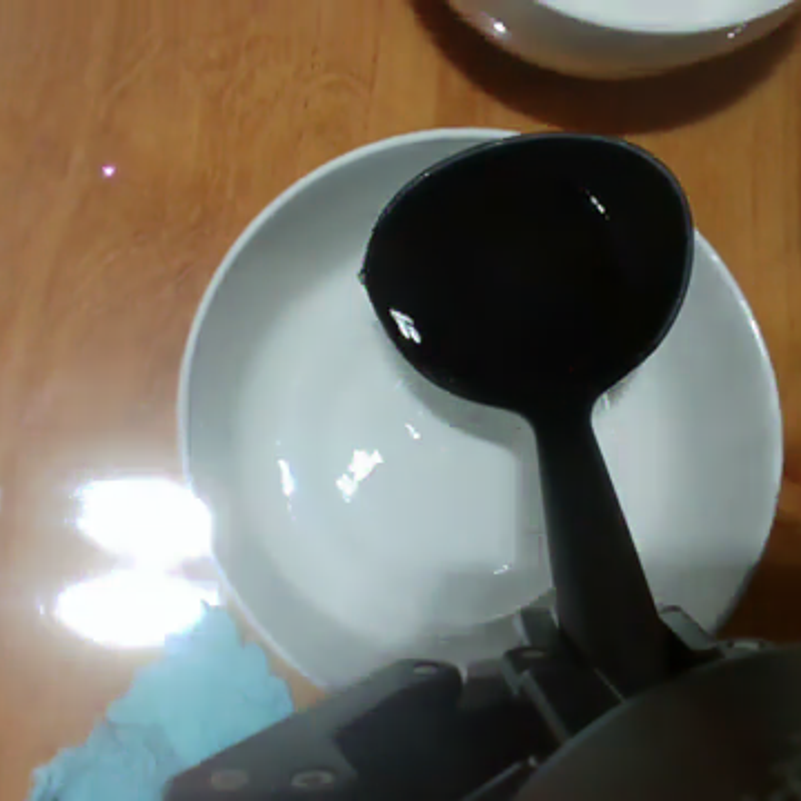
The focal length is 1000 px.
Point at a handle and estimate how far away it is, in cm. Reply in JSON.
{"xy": [608, 619], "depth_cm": 15.5}
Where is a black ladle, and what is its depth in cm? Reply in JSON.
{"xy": [526, 274], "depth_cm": 24.7}
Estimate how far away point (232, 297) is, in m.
0.33
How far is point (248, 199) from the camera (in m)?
0.38
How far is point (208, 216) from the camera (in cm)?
38.0
